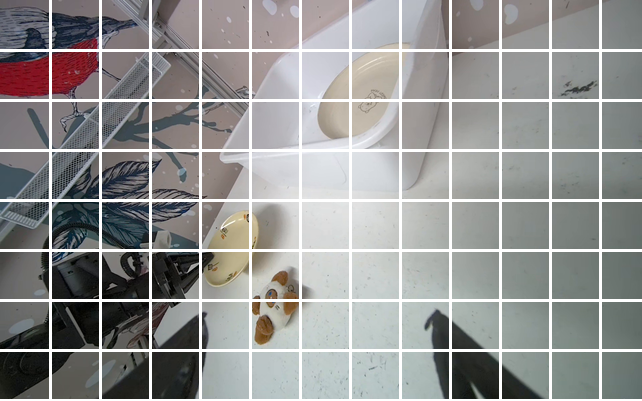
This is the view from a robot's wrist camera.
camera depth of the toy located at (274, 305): 349 millimetres
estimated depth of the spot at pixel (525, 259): 224 millimetres
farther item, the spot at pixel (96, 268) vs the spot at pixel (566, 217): the spot at pixel (96, 268)
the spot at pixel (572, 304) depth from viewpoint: 192 millimetres
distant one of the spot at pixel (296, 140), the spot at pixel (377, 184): the spot at pixel (296, 140)
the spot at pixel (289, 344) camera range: 340 millimetres
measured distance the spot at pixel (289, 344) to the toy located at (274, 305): 57 millimetres
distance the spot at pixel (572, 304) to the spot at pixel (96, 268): 600 millimetres
